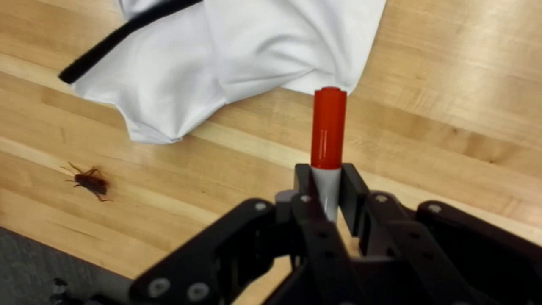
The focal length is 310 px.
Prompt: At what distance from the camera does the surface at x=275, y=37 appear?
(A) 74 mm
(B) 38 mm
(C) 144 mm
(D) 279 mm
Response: D

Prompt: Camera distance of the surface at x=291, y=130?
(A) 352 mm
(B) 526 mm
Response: A

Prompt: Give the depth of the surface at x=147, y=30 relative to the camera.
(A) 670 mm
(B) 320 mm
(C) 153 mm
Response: B

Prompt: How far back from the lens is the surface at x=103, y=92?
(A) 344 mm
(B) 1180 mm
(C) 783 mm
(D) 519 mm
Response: A

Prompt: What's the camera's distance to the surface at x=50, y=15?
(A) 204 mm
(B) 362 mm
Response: B

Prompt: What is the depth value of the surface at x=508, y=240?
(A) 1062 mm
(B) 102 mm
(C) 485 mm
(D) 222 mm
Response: B

